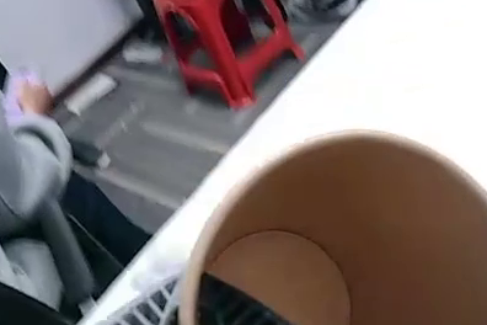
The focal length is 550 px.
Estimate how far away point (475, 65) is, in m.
0.517
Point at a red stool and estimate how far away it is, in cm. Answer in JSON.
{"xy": [207, 6], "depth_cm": 169.6}
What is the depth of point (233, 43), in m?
1.938
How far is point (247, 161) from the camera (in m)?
0.553
